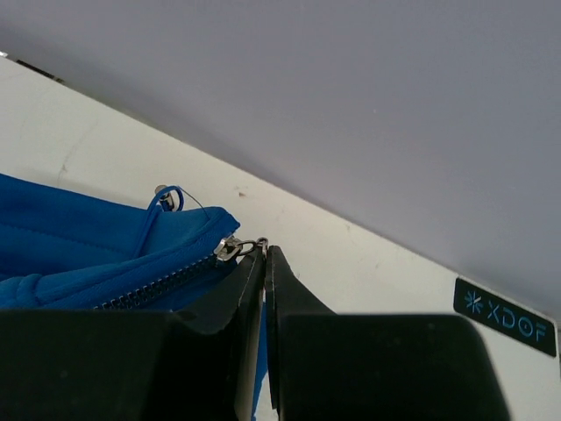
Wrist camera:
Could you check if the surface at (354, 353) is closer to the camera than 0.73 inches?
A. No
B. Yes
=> A
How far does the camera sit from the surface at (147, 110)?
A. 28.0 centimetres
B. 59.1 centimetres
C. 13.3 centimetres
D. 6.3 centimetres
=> A
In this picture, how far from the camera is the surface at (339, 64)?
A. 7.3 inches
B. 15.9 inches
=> A
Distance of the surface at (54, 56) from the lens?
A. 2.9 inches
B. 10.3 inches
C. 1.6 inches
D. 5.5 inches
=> B
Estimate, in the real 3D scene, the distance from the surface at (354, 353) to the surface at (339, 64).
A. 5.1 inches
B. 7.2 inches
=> B
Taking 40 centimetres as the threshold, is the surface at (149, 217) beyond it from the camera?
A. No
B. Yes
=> A
